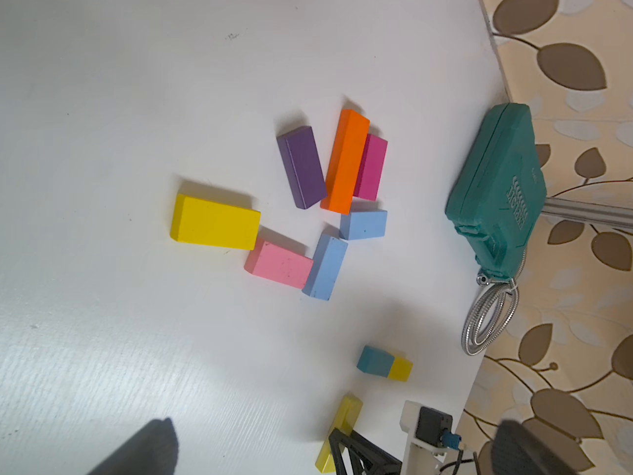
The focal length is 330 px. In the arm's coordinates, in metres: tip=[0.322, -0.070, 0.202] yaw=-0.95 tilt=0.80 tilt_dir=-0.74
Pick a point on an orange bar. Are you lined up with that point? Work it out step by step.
Orange bar: at (353, 124)
Going straight down, the gripper lands at: (136, 266)
Error right in the picture ≈ 0.189 m
Error up in the picture ≈ 0.087 m
Picture right, in the arm's axes = (cos(yaw), sin(yaw)) = (cos(-0.95), sin(-0.95)) = (0.582, -0.813)
Picture up, in the arm's axes = (-sin(yaw), cos(yaw)) = (0.813, 0.582)
Move = error right * picture right + error up * picture up = 0.189 * (0.582, -0.813) + 0.087 * (0.813, 0.582) = (0.181, -0.103) m
Target = tip + move = (0.322, -0.070) + (0.181, -0.103) = (0.503, -0.173) m
Length of the move = sqrt(0.181^2 + (-0.103)^2) = 0.208 m
Lined up (within 0.02 m)? 0.208 >= 0.02, so no
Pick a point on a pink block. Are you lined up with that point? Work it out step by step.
Pink block: at (272, 263)
Going straight down, the gripper lands at: (136, 266)
Error right in the picture ≈ 0.095 m
Error up in the picture ≈ -0.019 m
Picture right, in the arm's axes = (cos(yaw), sin(yaw)) = (cos(-0.95), sin(-0.95)) = (0.582, -0.813)
Picture up, in the arm's axes = (-sin(yaw), cos(yaw)) = (0.813, 0.582)
Move = error right * picture right + error up * picture up = 0.095 * (0.582, -0.813) + (-0.019) * (0.813, 0.582) = (0.040, -0.088) m
Target = tip + move = (0.322, -0.070) + (0.040, -0.088) = (0.362, -0.158) m
Length of the move = sqrt(0.040^2 + (-0.088)^2) = 0.097 m
Lined up (within 0.02 m)? 0.097 >= 0.02, so no
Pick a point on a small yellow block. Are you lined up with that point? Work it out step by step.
Small yellow block: at (206, 222)
Going straight down, the gripper lands at: (136, 266)
Error right in the picture ≈ 0.044 m
Error up in the picture ≈ 0.024 m
Picture right, in the arm's axes = (cos(yaw), sin(yaw)) = (cos(-0.95), sin(-0.95)) = (0.582, -0.813)
Picture up, in the arm's axes = (-sin(yaw), cos(yaw)) = (0.813, 0.582)
Move = error right * picture right + error up * picture up = 0.044 * (0.582, -0.813) + 0.024 * (0.813, 0.582) = (0.045, -0.022) m
Target = tip + move = (0.322, -0.070) + (0.045, -0.022) = (0.367, -0.092) m
Length of the move = sqrt(0.045^2 + (-0.022)^2) = 0.050 m
Lined up (within 0.02 m)? 0.050 >= 0.02, so no
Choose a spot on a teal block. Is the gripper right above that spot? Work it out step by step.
Teal block: at (376, 361)
Going straight down, the gripper lands at: (136, 266)
Error right in the picture ≈ 0.243 m
Error up in the picture ≈ -0.183 m
Picture right, in the arm's axes = (cos(yaw), sin(yaw)) = (cos(-0.95), sin(-0.95)) = (0.582, -0.813)
Picture up, in the arm's axes = (-sin(yaw), cos(yaw)) = (0.813, 0.582)
Move = error right * picture right + error up * picture up = 0.243 * (0.582, -0.813) + (-0.183) * (0.813, 0.582) = (-0.007, -0.304) m
Target = tip + move = (0.322, -0.070) + (-0.007, -0.304) = (0.315, -0.374) m
Length of the move = sqrt((-0.007)^2 + (-0.304)^2) = 0.304 m
Lined up (within 0.02 m)? 0.304 >= 0.02, so no
